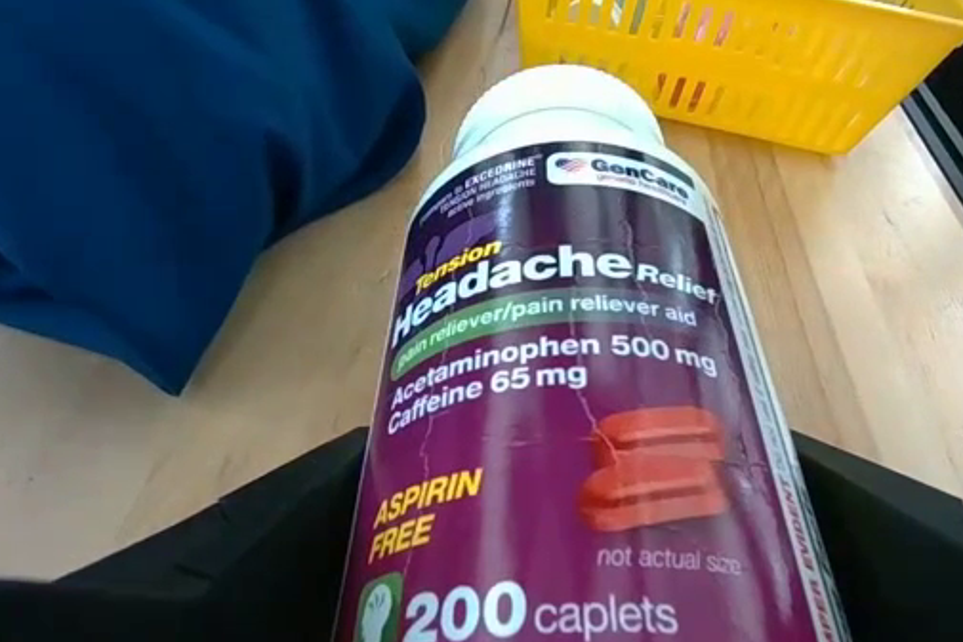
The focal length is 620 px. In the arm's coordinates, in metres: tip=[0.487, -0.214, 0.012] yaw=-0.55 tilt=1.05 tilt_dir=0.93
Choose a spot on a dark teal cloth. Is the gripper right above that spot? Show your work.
Dark teal cloth: pixel (140, 126)
Going straight down, the gripper lands at: (573, 448)
Error right in the picture: about -0.085 m
Error up in the picture: about 0.049 m
Picture right, in the arm's axes = (cos(yaw), sin(yaw)) = (cos(-0.55), sin(-0.55)) = (0.853, -0.523)
Picture up, in the arm's axes = (-sin(yaw), cos(yaw)) = (0.523, 0.853)
Move = error right * picture right + error up * picture up = -0.085 * (0.853, -0.523) + 0.049 * (0.523, 0.853) = (-0.047, 0.086) m
New position = tip + move = (0.487, -0.214) + (-0.047, 0.086) = (0.440, -0.128) m
Length of the move = sqrt((-0.047)^2 + 0.086^2) = 0.098 m
Lined up (within 0.02 m)? 0.098 >= 0.02, so no
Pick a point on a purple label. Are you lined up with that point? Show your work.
Purple label: pixel (584, 543)
Going straight down, the gripper lands at: (573, 448)
Error right in the picture: about -0.009 m
Error up in the picture: about -0.033 m
Picture right, in the arm's axes = (cos(yaw), sin(yaw)) = (cos(-0.55), sin(-0.55)) = (0.853, -0.523)
Picture up, in the arm's axes = (-sin(yaw), cos(yaw)) = (0.523, 0.853)
Move = error right * picture right + error up * picture up = -0.009 * (0.853, -0.523) + (-0.033) * (0.523, 0.853) = (-0.025, -0.023) m
New position = tip + move = (0.487, -0.214) + (-0.025, -0.023) = (0.462, -0.237) m
Length of the move = sqrt((-0.025)^2 + (-0.023)^2) = 0.034 m
Lined up (within 0.02 m)? 0.034 >= 0.02, so no
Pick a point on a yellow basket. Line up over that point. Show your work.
Yellow basket: pixel (784, 67)
Going straight down, the gripper lands at: (573, 448)
Error right in the picture: about 0.076 m
Error up in the picture: about 0.143 m
Picture right, in the arm's axes = (cos(yaw), sin(yaw)) = (cos(-0.55), sin(-0.55)) = (0.853, -0.523)
Picture up, in the arm's axes = (-sin(yaw), cos(yaw)) = (0.523, 0.853)
Move = error right * picture right + error up * picture up = 0.076 * (0.853, -0.523) + 0.143 * (0.523, 0.853) = (0.140, 0.082) m
New position = tip + move = (0.487, -0.214) + (0.140, 0.082) = (0.627, -0.132) m
Length of the move = sqrt(0.140^2 + 0.082^2) = 0.162 m
Already lined up (within 0.02 m)? 0.162 >= 0.02, so no
